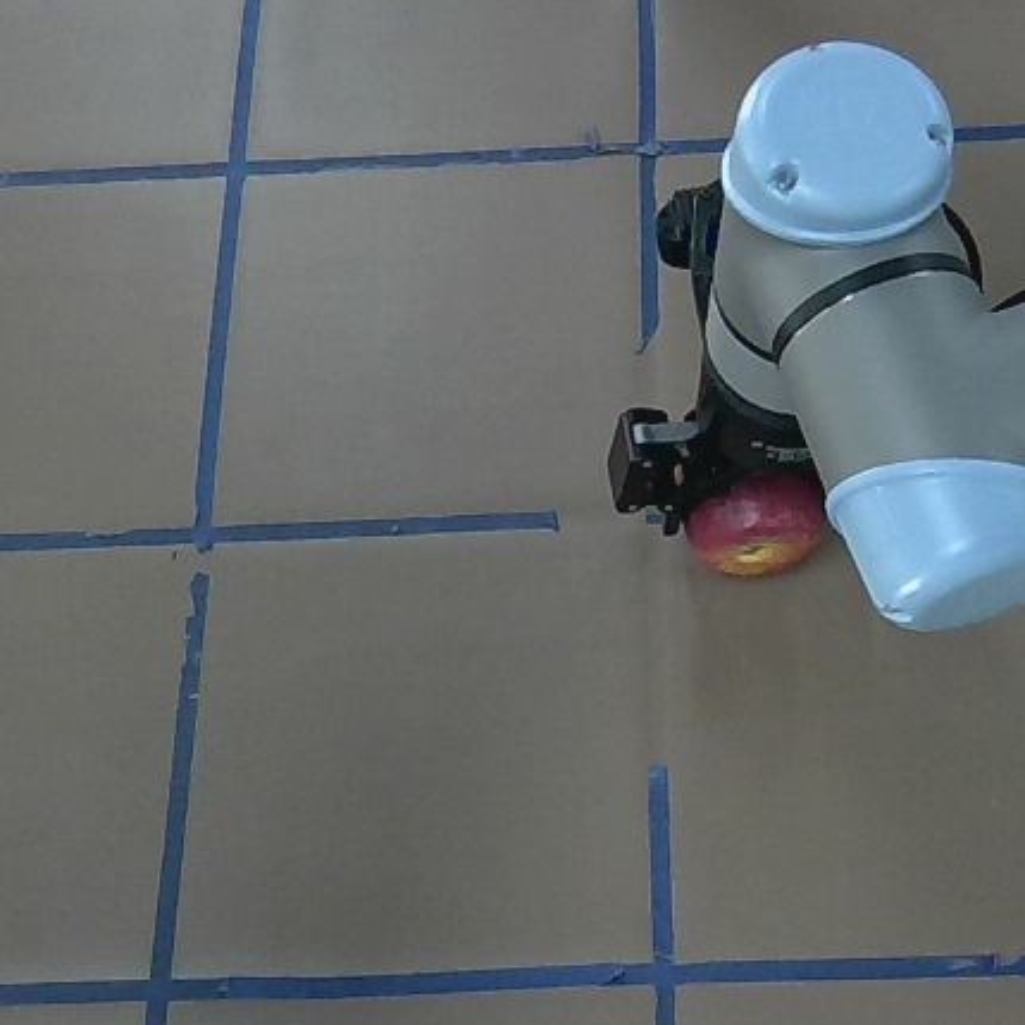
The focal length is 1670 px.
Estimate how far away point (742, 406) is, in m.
0.70
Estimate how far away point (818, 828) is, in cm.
80.8
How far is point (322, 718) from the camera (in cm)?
84.7
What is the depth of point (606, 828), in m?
0.82
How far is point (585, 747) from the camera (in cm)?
83.4
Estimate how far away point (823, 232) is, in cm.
55.7
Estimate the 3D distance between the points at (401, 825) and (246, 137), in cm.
43.8
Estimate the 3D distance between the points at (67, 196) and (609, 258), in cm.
32.8
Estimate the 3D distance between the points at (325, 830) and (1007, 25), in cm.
61.7
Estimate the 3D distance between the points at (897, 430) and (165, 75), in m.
0.67
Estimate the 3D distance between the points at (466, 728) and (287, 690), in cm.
9.8
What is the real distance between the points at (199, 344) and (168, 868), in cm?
29.9
